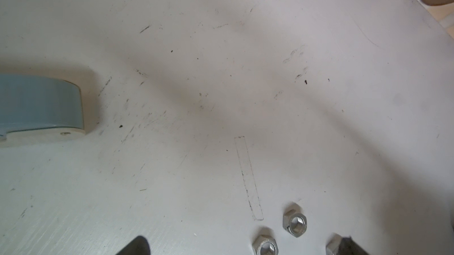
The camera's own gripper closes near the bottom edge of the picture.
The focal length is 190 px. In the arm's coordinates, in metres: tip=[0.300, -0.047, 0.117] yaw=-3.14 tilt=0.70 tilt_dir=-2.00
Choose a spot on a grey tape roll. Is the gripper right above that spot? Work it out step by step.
Grey tape roll: at (25, 103)
Going straight down, the gripper lands at: (206, 211)
Offset right in the picture ~ -0.129 m
Offset up in the picture ~ 0.078 m
Picture right, in the arm's axes = (cos(yaw), sin(yaw)) = (cos(-3.14), sin(-3.14)) = (-1.000, -0.002)
Picture up, in the arm's axes = (-sin(yaw), cos(yaw)) = (0.002, -1.000)
Move = offset right * picture right + offset up * picture up = -0.129 * (-1.000, -0.002) + 0.078 * (0.002, -1.000) = (0.129, -0.078) m
Goal = tip + move = (0.300, -0.047) + (0.129, -0.078) = (0.429, -0.125) m
Length of the move = sqrt(0.129**2 + (-0.078)**2) = 0.151 m
Lined up (within 0.02 m)? 0.151 >= 0.02, so no
